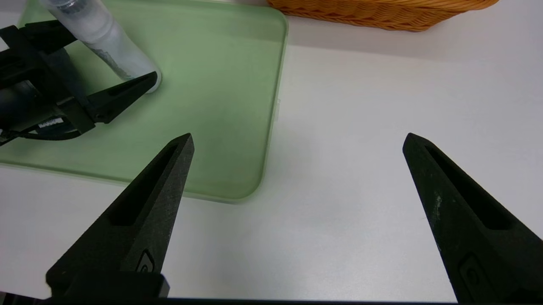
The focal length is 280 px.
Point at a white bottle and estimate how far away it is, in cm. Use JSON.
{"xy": [83, 15], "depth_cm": 23.9}
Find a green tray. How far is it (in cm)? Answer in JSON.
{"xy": [212, 41], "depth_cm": 38.1}
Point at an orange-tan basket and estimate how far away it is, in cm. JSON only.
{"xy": [408, 15], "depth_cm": 33.2}
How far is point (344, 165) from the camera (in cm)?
33.3
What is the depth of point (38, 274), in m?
0.316
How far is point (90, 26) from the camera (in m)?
0.248
